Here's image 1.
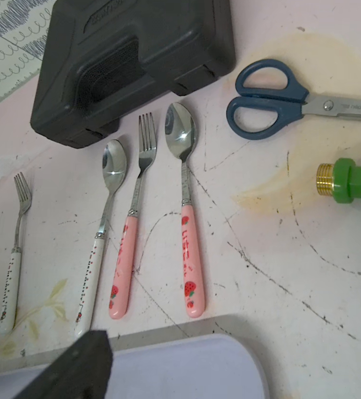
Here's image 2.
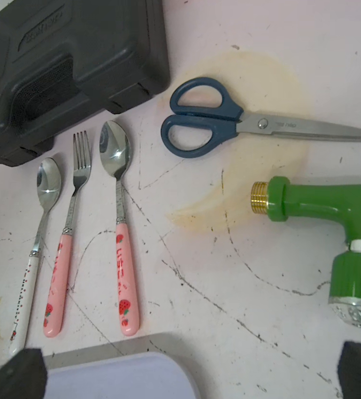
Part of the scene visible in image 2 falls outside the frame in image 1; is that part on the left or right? right
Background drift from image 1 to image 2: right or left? left
